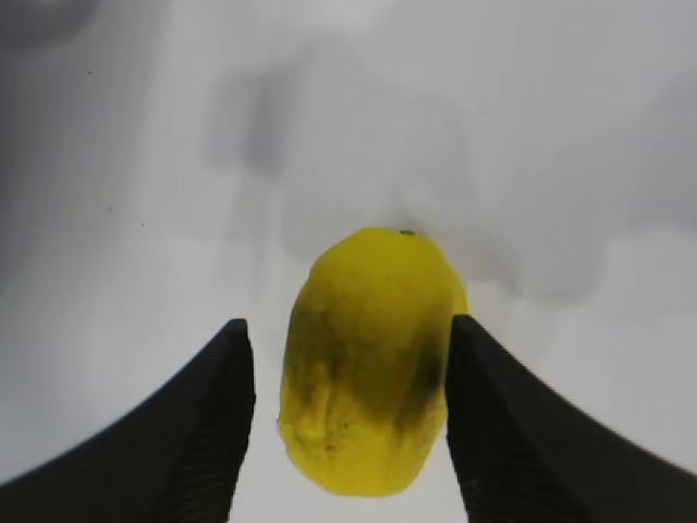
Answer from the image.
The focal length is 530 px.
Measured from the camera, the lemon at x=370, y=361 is 0.114 meters away.
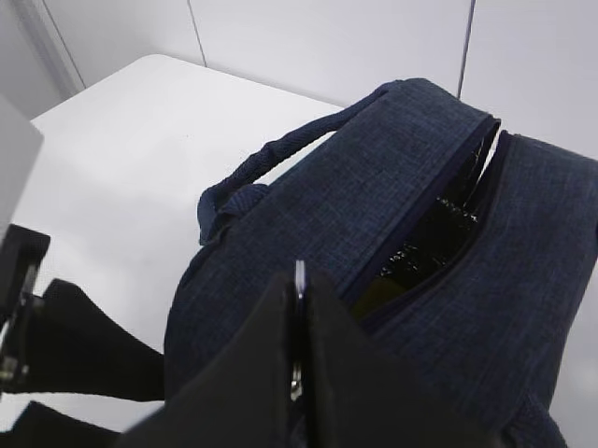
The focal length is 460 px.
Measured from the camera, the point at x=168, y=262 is 0.454 meters away.
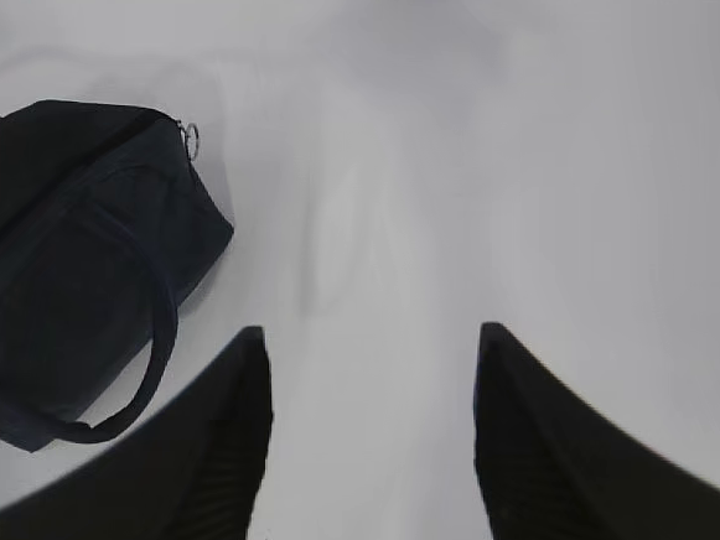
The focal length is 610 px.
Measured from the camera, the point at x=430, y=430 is 0.506 meters away.
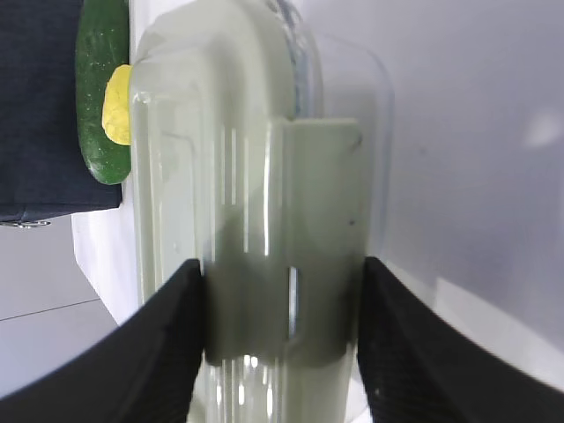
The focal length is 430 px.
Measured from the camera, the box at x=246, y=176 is 0.088 meters away.
